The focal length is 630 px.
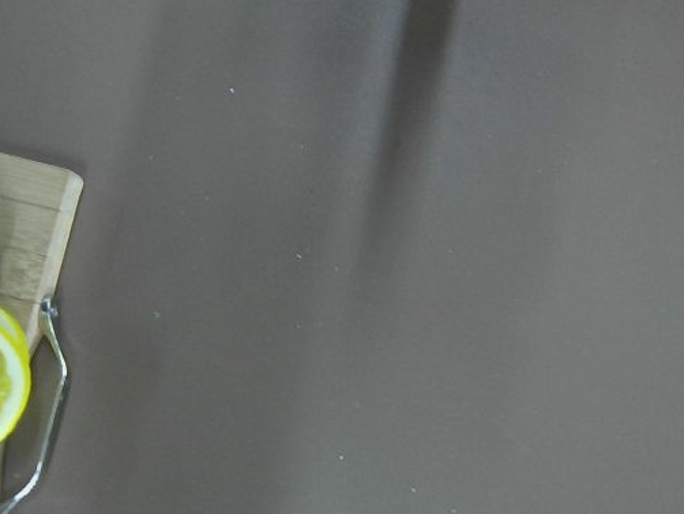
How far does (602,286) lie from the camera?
0.322 metres

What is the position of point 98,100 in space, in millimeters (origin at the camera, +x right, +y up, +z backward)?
(-123, 79, -325)

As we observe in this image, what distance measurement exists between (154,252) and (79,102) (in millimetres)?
85

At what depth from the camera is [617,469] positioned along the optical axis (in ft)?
1.025

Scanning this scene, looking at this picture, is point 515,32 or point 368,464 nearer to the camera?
point 368,464

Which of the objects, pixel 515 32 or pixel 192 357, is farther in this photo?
pixel 515 32

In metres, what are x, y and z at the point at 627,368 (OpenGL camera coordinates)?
(0.147, -0.057, -0.318)

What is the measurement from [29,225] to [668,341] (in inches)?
12.67

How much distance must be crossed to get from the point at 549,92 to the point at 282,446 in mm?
229

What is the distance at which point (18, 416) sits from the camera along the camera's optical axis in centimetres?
27.8

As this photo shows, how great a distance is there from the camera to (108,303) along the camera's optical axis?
31.5 cm

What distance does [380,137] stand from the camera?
1.075ft

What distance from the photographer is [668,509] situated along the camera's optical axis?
0.311 meters

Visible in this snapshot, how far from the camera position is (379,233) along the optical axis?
0.322m

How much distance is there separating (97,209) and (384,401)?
17.3 cm

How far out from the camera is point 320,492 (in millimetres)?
307

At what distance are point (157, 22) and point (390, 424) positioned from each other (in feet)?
0.777

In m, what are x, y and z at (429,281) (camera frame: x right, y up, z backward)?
(0.045, -0.013, -0.320)

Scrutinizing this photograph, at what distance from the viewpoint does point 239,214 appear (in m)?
0.321

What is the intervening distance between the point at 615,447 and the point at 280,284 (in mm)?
190
